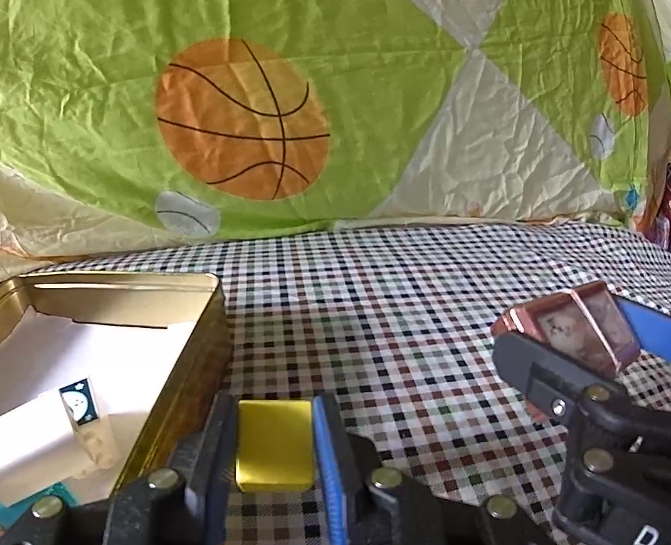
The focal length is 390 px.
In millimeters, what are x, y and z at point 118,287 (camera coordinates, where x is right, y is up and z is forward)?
(-151, -8, 239)

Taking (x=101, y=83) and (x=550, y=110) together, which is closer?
(x=101, y=83)

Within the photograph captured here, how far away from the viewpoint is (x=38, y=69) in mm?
228

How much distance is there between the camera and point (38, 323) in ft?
0.796

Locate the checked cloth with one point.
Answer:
(411,332)

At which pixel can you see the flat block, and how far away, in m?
(274, 451), 0.116 m

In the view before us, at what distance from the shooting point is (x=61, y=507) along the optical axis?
0.053m

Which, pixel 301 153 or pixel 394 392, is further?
pixel 301 153

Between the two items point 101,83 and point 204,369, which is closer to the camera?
point 204,369

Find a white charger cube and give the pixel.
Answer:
[31,455]

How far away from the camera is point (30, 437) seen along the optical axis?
101 mm

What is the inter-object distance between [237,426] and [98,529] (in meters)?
0.057

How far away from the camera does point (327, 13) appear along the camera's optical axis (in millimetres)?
289

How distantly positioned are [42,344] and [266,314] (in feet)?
0.587

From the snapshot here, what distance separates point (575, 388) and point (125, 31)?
1.216ft

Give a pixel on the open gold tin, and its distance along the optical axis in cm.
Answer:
(135, 282), 23.7 cm

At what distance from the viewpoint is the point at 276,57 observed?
29.7 centimetres

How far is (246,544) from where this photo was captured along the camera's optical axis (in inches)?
5.06

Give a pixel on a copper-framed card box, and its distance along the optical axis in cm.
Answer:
(577, 323), 12.8 cm

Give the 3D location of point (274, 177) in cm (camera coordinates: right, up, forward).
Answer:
(-5.6, 9.0, 35.1)

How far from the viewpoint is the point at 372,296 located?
0.307 m

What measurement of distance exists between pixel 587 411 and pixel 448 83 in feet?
1.176
